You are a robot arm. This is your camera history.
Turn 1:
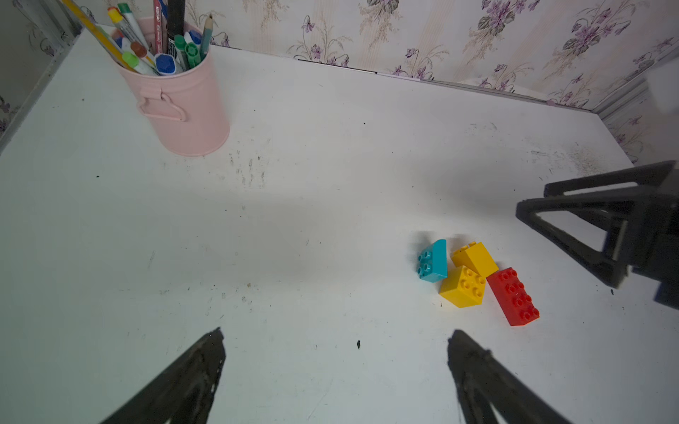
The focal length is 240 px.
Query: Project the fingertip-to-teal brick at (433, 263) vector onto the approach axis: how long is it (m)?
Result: Something like 0.176 m.
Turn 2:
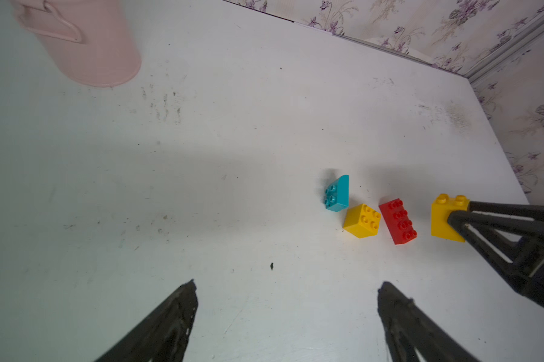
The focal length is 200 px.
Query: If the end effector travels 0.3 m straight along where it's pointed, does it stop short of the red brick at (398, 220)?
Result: No
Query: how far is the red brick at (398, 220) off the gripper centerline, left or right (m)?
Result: Should be 0.181 m to the right.
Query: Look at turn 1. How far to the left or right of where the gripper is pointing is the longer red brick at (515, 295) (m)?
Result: Just about 0.238 m to the right.
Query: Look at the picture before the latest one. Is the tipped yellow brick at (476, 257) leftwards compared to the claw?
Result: No
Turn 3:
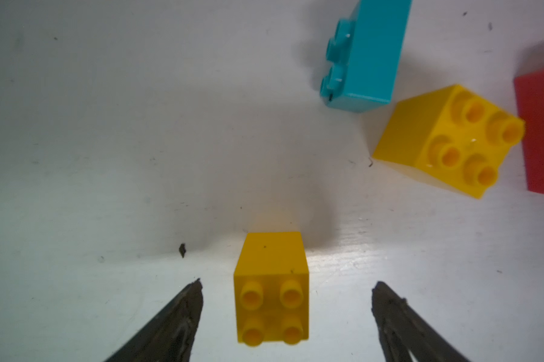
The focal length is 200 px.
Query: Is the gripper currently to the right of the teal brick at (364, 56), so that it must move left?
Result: No
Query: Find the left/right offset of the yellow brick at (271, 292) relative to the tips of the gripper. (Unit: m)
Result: 0.007 m to the left, roughly.
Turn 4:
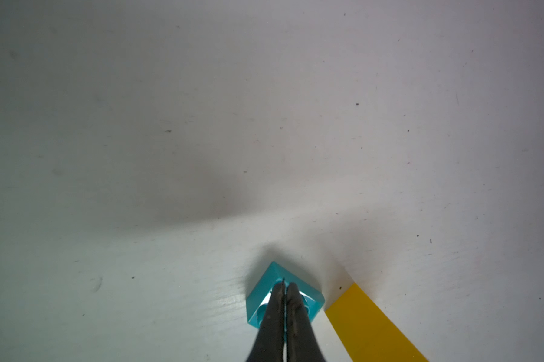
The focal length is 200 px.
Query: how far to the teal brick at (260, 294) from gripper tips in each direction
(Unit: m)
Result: Travel 0.017 m to the left, 0.034 m down and 0.023 m forward.
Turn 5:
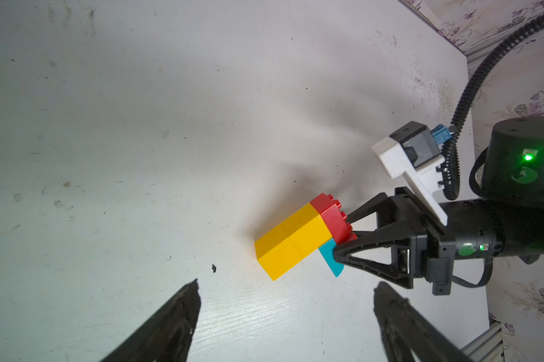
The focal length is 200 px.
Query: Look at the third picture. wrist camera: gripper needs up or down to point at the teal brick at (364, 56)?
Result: It has to go up to point at the teal brick at (364, 56).
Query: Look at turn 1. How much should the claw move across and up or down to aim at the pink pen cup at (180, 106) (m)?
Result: That's 0.172 m to the left and 0.065 m up.
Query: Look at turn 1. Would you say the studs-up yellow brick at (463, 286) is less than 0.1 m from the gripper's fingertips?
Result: No
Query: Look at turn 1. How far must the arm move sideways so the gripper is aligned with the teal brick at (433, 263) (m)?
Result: Something like 0.123 m to the right.
